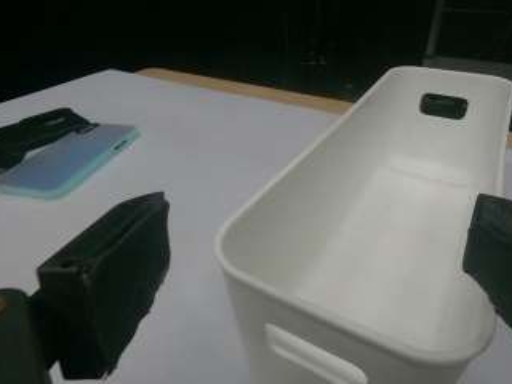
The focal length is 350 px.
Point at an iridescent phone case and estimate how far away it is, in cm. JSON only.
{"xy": [61, 164], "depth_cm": 36.1}
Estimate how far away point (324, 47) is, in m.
2.033
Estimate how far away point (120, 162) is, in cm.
37.6
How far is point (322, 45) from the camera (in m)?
2.030
